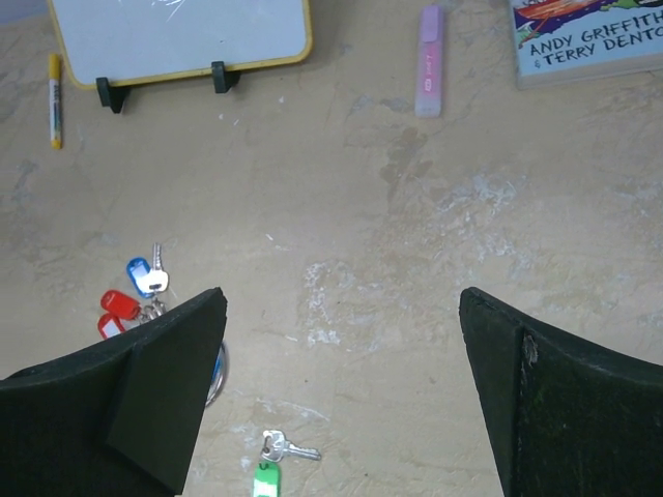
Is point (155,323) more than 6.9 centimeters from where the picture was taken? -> yep
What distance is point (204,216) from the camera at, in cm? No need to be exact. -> 42 centimeters or so.
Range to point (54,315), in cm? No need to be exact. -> Somewhere near 44 centimeters.
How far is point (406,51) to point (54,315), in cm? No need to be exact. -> That's roughly 47 centimeters.
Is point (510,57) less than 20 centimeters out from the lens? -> nope
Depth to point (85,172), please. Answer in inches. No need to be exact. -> The depth is 19 inches.
